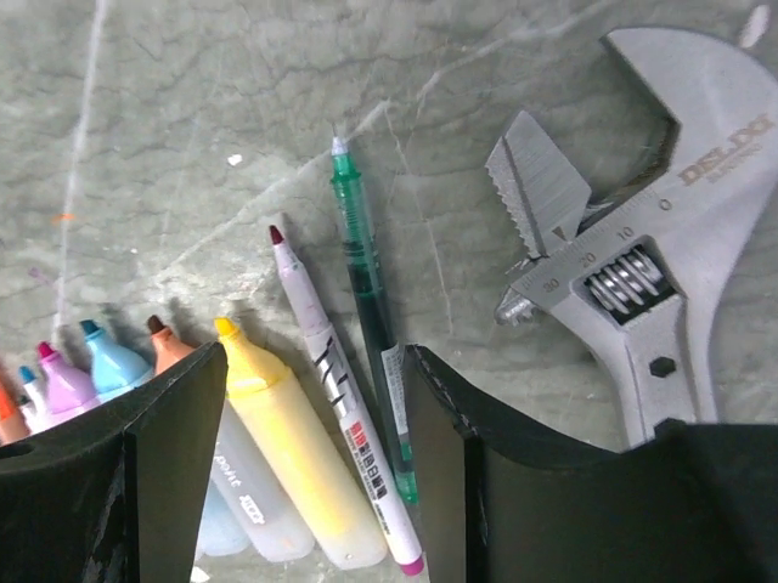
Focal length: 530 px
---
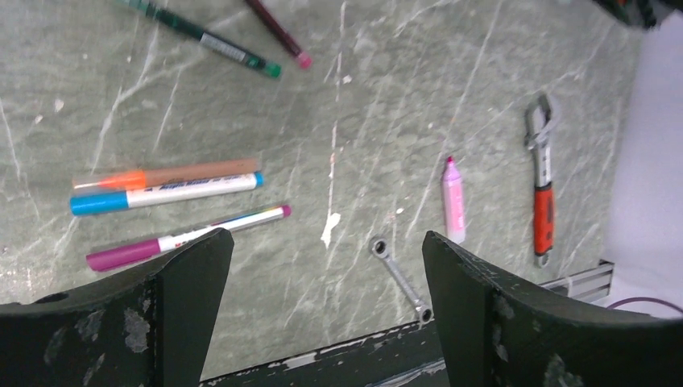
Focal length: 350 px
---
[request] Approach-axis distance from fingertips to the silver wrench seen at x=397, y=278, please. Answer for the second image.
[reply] 87 mm.
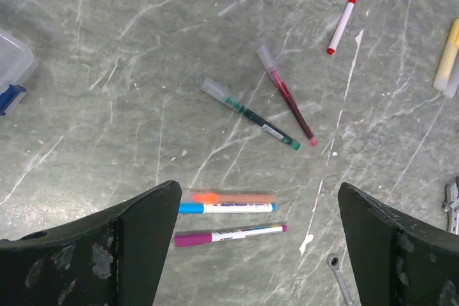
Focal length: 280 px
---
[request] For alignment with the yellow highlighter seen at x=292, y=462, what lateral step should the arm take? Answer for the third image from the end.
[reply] Left 9 mm.
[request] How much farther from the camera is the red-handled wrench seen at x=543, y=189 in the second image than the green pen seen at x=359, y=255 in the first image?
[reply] 336 mm.
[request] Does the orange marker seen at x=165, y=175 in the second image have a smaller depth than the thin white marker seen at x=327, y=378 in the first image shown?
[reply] No.
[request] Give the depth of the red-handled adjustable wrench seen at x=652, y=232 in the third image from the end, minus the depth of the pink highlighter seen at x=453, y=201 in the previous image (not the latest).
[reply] -265 mm.
